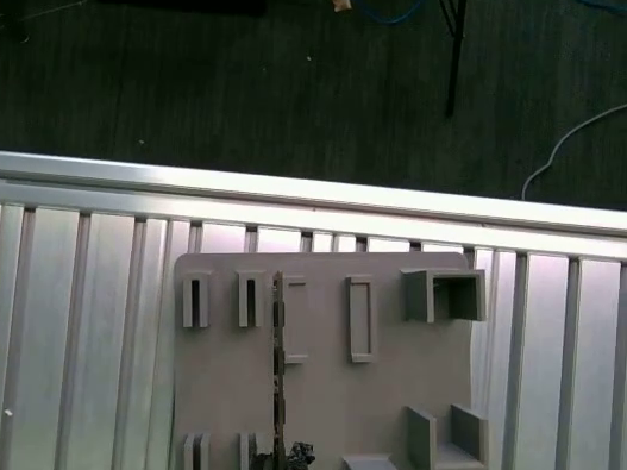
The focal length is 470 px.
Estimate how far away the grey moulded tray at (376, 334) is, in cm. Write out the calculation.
Physical size ≈ 20.6 cm
Edge pixels: (177, 387), (470, 389)
Size in pixels = √((470 − 177)² + (389 − 387)²) = 293 px
Depth = focal length × physical size / size in pixels = 470 × 20.6 / 293 = 33.0 cm
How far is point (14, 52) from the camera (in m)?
1.157
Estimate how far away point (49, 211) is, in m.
0.332
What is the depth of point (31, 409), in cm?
32.8
